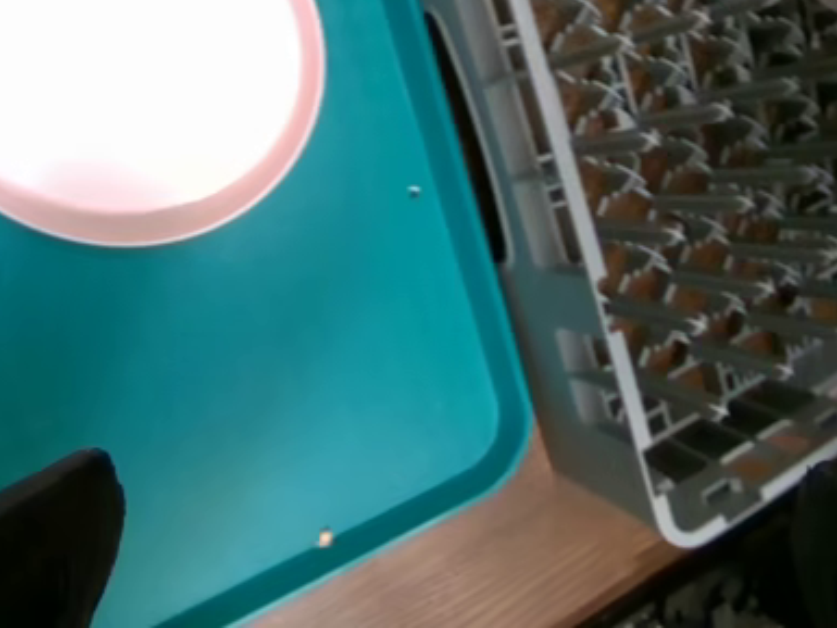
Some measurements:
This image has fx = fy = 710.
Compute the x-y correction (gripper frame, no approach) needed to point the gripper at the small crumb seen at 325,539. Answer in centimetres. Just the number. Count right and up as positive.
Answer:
(-7.6, -25.8)
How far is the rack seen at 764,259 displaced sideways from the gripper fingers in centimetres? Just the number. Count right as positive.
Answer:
20.5
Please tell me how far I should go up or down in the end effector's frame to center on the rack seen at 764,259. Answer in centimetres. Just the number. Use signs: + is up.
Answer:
-15.0
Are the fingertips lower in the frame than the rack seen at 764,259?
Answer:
yes
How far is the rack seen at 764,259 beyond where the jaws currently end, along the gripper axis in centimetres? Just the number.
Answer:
35.1
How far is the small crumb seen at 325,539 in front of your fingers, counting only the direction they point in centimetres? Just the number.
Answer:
21.3
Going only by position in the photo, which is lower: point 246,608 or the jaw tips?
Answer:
point 246,608
